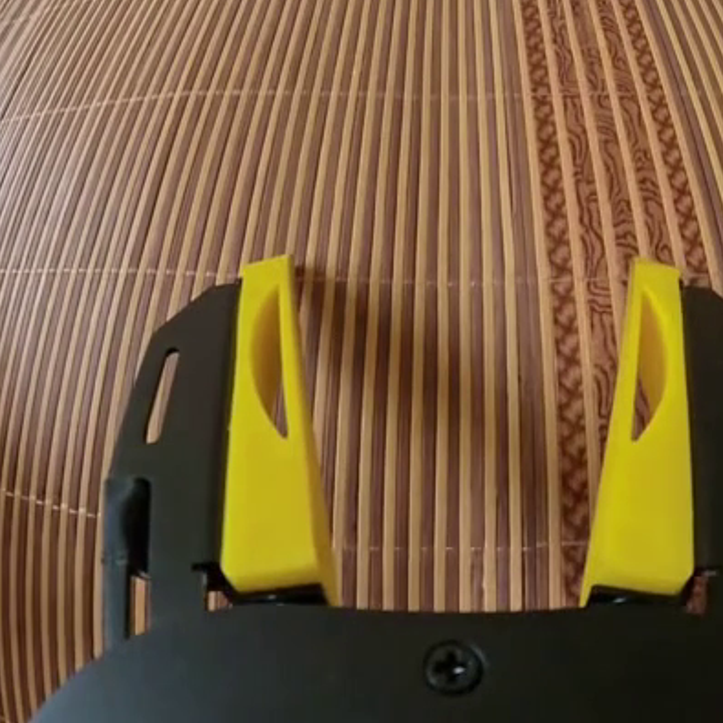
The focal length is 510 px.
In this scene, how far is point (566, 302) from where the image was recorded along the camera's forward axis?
0.424 feet

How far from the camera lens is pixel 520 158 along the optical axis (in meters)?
0.14

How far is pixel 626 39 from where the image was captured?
146 mm

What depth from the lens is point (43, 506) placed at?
14.3 cm

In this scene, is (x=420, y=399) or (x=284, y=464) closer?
(x=284, y=464)

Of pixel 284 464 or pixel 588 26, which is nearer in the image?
pixel 284 464

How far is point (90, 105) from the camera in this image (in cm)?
18.0

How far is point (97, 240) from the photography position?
0.16m

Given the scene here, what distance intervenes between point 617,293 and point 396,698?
11.6 centimetres

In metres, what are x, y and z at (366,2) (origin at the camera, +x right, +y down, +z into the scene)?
(-0.003, -0.140, 0.170)

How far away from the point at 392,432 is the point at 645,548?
0.250 ft

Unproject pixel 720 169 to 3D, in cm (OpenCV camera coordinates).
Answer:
(11.5, -5.9, 13.0)

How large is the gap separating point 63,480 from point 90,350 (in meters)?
0.04

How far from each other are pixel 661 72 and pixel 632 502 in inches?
6.25

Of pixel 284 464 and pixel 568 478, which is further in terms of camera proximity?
pixel 568 478

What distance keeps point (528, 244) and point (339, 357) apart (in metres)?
0.06

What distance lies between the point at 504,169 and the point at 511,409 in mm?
72

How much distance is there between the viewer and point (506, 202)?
13.9 centimetres

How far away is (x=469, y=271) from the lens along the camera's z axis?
0.14 m

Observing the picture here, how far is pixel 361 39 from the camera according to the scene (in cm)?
16.5

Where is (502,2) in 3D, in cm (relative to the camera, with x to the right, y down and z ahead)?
(5.1, -13.7, 15.9)
